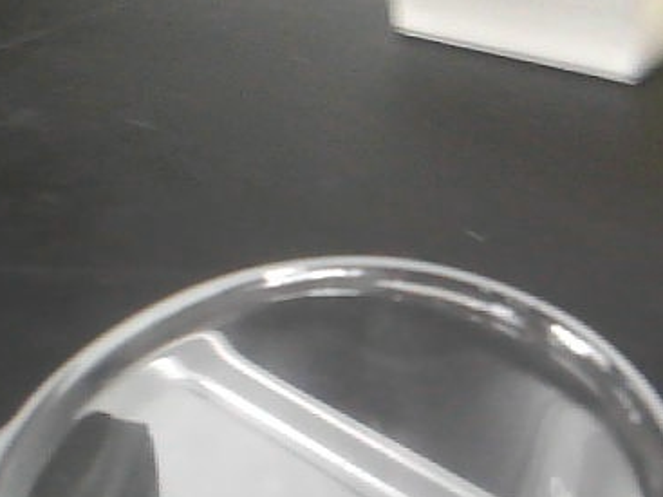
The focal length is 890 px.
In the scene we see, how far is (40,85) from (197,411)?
14.85 inches

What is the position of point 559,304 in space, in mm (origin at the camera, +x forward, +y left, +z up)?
(265, -68, -17)

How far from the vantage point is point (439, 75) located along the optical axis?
0.419 m

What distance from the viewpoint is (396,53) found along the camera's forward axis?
17.55 inches

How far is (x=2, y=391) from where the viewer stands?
0.825ft

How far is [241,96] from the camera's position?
0.417m

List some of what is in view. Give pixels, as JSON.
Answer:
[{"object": "beaker", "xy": [329, 494]}]

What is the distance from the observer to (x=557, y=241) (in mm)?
292

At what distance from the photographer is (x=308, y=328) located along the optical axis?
0.356 ft

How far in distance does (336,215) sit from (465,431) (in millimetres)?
211

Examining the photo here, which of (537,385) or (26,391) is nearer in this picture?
(537,385)

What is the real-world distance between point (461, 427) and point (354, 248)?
0.622 feet

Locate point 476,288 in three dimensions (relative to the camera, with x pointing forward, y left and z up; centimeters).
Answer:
(10.8, -1.8, -0.5)

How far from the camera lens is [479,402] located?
108mm

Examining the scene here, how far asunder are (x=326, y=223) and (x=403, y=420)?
204 millimetres

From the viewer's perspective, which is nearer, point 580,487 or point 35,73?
point 580,487

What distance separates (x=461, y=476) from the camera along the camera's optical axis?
111mm

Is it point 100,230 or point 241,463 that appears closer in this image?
point 241,463
